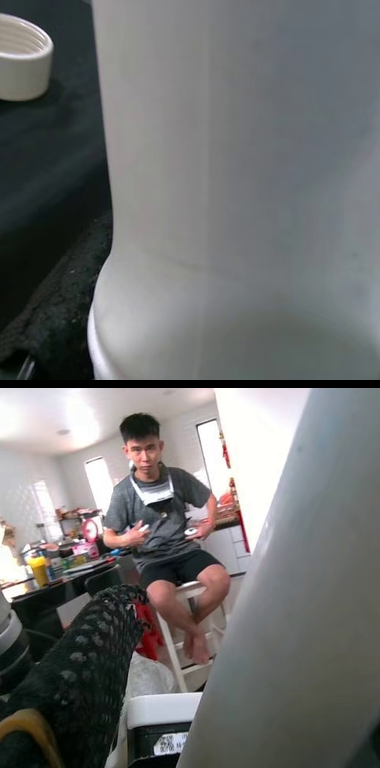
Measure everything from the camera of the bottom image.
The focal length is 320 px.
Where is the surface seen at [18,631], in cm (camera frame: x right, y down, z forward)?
(-16.4, 5.2, 31.2)

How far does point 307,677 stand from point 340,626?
0.034ft

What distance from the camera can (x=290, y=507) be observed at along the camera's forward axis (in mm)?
53

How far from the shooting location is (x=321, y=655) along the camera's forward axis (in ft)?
0.169

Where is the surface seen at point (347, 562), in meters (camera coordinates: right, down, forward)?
(0.024, -0.002, 0.047)

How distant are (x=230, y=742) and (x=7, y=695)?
0.311 metres

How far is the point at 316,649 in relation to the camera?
0.051m

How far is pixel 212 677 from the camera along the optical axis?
0.209 ft

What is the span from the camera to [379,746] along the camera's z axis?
0.070 meters

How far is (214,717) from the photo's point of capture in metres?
0.061

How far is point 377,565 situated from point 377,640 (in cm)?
1.3

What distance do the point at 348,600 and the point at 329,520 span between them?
0.013 metres

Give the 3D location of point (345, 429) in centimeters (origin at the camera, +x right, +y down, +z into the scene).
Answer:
(2.3, -2.2, 4.6)

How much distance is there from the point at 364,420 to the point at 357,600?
2.7 centimetres

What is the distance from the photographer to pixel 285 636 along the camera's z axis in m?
0.053

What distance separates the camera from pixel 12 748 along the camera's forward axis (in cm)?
6.5

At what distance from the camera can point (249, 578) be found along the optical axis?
6.1cm
